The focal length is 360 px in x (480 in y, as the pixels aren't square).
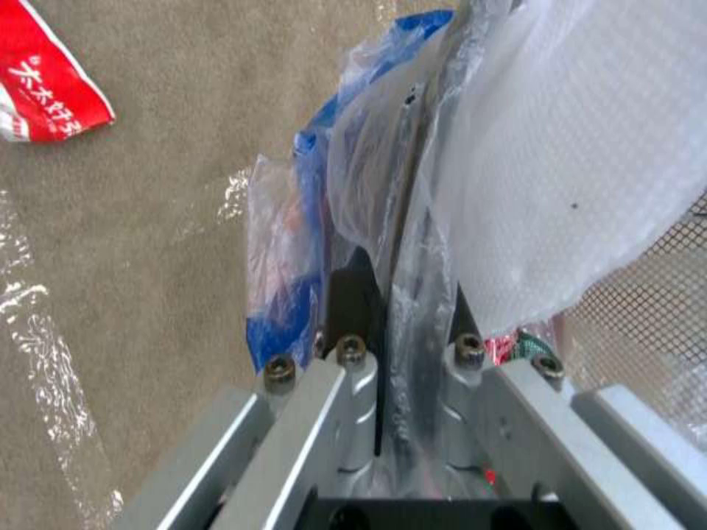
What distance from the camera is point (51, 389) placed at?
0.41 metres

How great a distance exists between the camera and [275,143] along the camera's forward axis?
52.1 centimetres

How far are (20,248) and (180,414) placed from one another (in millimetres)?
227

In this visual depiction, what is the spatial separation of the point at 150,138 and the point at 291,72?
207 millimetres

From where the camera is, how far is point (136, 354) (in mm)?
440

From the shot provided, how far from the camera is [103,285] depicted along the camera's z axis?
1.419 ft

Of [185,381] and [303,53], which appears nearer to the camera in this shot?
[185,381]

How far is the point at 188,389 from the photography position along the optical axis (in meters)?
0.46

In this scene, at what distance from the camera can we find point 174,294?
0.46 metres

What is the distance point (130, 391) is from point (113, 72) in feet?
0.98

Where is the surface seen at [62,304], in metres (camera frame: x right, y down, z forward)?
(-0.336, 0.035, 0.417)

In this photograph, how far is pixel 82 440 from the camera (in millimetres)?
416

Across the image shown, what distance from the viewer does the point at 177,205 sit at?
0.47m

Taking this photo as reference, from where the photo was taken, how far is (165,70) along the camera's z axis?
473mm

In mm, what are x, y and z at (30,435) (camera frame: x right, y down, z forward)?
(-358, 143, 400)

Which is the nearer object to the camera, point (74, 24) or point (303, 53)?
point (74, 24)

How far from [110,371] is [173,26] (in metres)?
0.34

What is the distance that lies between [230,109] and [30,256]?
0.27 m

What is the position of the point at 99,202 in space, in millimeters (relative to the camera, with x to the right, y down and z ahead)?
(-307, -56, 436)

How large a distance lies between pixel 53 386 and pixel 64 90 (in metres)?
0.25

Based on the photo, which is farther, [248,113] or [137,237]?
[248,113]
